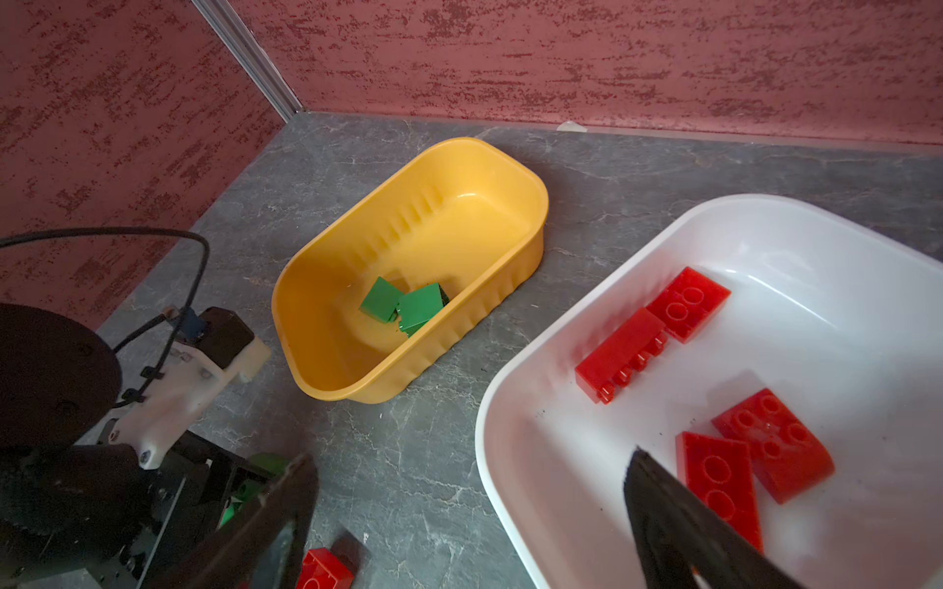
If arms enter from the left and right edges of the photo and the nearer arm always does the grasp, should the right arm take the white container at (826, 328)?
Yes.

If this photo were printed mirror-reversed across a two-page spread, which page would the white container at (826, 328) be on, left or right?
Left.

